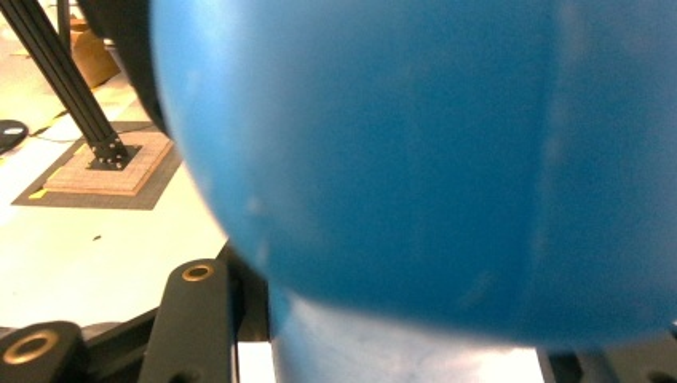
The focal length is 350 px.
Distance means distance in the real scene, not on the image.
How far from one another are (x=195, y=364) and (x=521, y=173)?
0.060 meters

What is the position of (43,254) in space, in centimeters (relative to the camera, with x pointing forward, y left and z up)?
(121.0, 103.4, -22.5)

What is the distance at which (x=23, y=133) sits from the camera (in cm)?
177.9

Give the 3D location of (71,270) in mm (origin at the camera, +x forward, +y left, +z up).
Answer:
(1157, 898, -269)

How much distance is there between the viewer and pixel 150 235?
124.9cm

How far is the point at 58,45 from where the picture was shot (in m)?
1.167

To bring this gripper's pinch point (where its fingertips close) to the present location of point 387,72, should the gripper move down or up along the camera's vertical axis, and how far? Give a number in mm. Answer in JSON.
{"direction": "up", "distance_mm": 22}

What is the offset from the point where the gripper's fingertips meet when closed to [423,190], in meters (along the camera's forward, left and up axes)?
(-0.063, -0.003, 0.007)

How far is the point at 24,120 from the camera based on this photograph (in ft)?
6.188

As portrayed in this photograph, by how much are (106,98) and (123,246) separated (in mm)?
1183

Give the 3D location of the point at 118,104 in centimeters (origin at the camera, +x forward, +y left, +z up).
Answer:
(190.6, 121.2, 47.7)

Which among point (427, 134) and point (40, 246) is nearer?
point (427, 134)

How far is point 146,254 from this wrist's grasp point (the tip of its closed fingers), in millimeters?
1289

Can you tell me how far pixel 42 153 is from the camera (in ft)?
5.411

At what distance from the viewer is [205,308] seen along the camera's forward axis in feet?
0.236

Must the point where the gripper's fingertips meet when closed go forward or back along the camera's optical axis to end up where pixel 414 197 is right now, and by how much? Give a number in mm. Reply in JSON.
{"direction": "back", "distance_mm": 63}

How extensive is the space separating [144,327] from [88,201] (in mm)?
1632

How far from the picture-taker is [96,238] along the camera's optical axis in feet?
4.109

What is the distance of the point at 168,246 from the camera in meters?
1.210

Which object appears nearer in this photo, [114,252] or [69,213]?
[114,252]

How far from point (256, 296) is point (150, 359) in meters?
0.031

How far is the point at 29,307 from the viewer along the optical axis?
1.069 metres

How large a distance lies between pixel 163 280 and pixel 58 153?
1043 millimetres

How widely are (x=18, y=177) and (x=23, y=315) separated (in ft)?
2.602

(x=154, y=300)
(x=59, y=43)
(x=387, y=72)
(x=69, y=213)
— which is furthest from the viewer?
(x=69, y=213)

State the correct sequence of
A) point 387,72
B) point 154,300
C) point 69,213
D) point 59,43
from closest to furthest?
1. point 387,72
2. point 154,300
3. point 59,43
4. point 69,213

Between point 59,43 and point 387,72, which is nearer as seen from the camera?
point 387,72
